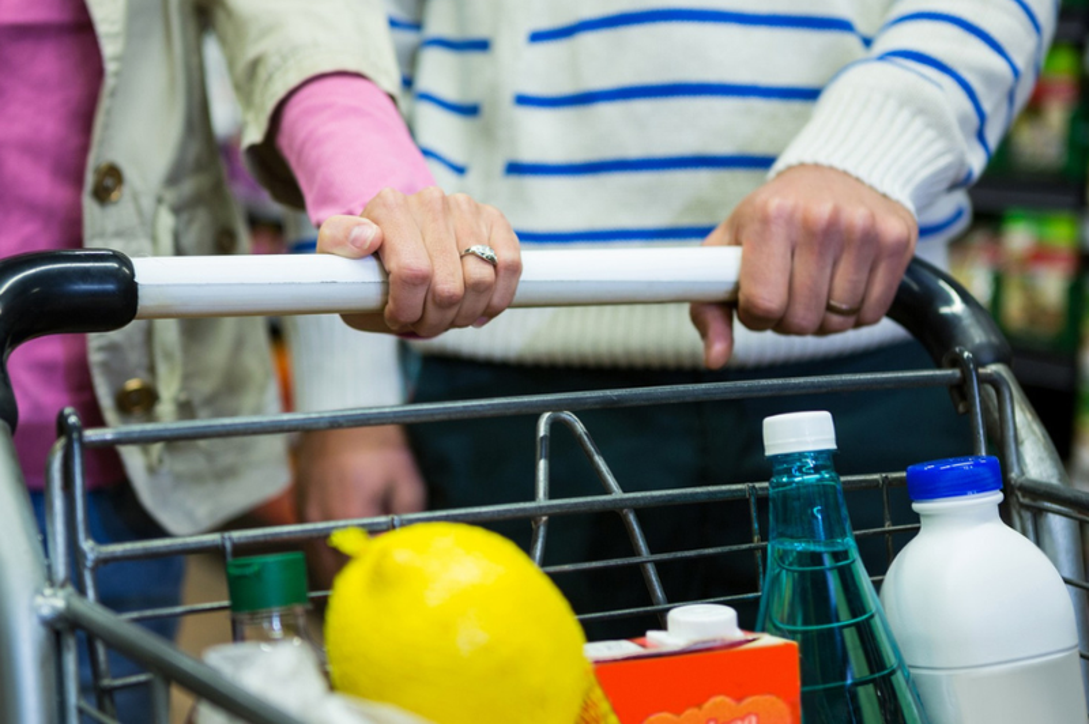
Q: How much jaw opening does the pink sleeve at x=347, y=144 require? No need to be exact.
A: ~3 inches
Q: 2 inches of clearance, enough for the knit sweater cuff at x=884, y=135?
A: Nope
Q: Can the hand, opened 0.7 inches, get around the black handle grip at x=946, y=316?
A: Nope
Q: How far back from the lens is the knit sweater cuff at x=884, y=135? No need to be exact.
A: ~36 inches
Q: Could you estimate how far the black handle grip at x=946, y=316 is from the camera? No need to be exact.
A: ~33 inches
